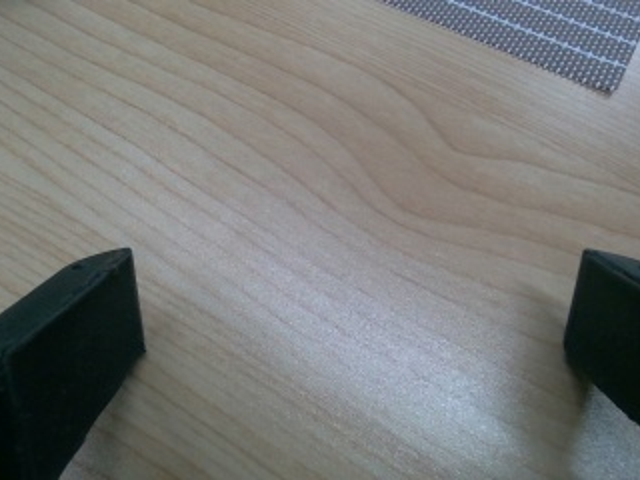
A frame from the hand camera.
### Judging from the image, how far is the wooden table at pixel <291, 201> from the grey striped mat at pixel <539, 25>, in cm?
10.5

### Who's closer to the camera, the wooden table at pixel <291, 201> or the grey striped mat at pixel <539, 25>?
wooden table

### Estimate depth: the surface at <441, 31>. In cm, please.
14.1

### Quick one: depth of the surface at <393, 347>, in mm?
96

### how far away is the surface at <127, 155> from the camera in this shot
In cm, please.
11.8

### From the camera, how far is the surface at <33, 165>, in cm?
11.6

